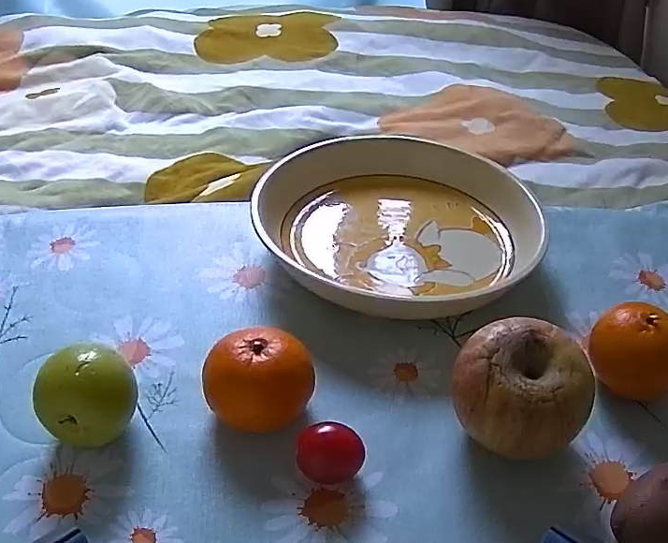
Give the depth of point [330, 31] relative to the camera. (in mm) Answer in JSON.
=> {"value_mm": 1258}
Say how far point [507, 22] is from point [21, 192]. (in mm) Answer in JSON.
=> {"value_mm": 1060}
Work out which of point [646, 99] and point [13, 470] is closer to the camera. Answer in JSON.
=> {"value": "point [13, 470]"}
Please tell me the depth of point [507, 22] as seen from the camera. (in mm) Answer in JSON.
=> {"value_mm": 1430}
